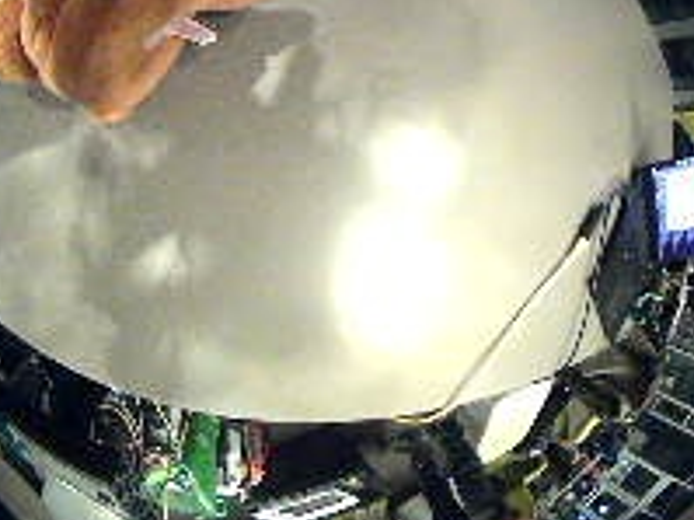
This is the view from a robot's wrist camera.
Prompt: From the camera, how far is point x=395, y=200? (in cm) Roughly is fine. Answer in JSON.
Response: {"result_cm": 17}

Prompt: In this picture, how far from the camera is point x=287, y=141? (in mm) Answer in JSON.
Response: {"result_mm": 142}

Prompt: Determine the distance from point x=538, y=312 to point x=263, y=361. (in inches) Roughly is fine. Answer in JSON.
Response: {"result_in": 12}

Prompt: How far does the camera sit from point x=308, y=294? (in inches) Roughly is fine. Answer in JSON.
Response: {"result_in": 7}

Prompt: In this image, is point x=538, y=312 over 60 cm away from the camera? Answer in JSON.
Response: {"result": false}

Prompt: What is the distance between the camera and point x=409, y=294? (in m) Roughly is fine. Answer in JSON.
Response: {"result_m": 0.20}

